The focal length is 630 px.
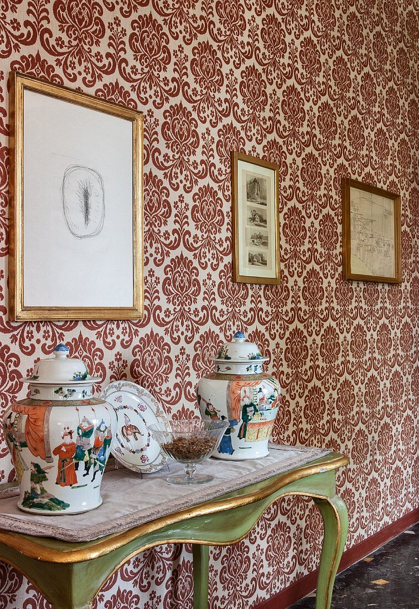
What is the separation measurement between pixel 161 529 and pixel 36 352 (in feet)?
2.08

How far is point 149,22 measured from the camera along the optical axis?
218cm

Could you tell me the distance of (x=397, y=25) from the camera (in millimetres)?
3914

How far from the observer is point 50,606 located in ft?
5.76

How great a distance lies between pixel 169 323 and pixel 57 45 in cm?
96

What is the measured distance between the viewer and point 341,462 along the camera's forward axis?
210 cm

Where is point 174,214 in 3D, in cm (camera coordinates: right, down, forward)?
(-12, -32, 227)

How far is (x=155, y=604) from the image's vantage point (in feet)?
6.95

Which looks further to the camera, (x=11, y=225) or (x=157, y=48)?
(x=157, y=48)

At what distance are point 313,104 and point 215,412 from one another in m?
1.81

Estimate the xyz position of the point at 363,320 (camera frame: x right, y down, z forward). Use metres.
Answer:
(0.85, 0.09, 3.49)

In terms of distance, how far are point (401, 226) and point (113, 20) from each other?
2.41 metres

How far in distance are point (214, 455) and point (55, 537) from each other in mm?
793

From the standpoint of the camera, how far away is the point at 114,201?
79.7 inches

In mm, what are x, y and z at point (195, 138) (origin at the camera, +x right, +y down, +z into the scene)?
(-52, -619, 2371)

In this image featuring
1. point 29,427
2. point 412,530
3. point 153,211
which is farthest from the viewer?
point 412,530

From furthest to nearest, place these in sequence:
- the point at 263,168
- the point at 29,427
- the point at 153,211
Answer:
1. the point at 263,168
2. the point at 153,211
3. the point at 29,427

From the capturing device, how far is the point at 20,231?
1730 millimetres

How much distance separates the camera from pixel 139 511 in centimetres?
141

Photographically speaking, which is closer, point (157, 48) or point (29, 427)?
point (29, 427)

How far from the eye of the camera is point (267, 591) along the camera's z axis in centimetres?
267

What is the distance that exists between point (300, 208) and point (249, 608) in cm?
175
